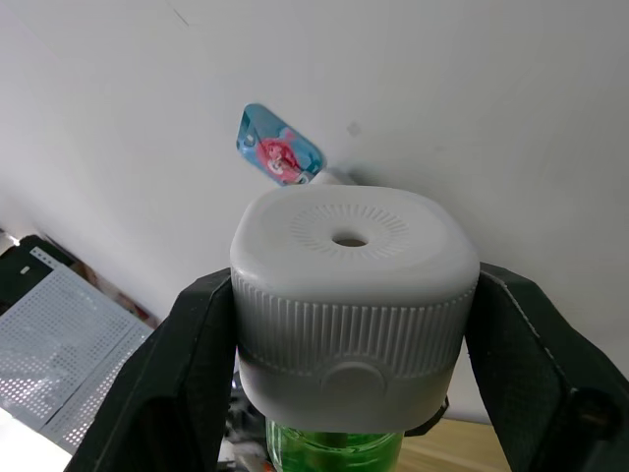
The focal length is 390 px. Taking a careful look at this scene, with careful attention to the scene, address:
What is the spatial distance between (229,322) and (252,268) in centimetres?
1.6

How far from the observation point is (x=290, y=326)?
0.245 feet

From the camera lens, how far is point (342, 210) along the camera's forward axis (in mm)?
104

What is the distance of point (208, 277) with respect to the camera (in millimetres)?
90

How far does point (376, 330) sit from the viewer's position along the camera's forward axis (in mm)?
74

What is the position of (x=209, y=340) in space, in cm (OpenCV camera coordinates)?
(-1.9, 2.0, 7.1)

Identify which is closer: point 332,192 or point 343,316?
point 343,316

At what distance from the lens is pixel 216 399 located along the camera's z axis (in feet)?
0.239

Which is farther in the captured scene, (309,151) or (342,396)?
(309,151)

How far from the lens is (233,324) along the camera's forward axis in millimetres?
87

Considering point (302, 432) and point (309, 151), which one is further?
point (309, 151)

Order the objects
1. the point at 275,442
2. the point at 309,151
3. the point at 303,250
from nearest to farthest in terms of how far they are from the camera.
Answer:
the point at 303,250
the point at 275,442
the point at 309,151

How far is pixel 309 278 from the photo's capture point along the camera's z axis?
0.236 feet

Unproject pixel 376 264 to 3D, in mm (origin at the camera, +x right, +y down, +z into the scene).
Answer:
(12, 6, 77)

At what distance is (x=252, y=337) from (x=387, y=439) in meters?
0.044

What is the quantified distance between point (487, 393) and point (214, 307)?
2.37 inches

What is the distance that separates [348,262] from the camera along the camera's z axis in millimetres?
77

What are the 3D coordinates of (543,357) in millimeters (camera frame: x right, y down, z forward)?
(38, 20, 62)

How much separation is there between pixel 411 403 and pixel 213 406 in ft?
0.137

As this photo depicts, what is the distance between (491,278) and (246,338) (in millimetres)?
54

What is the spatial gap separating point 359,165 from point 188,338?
0.774 feet

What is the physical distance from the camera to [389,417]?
83 millimetres

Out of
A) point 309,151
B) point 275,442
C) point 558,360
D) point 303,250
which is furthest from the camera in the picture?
point 309,151
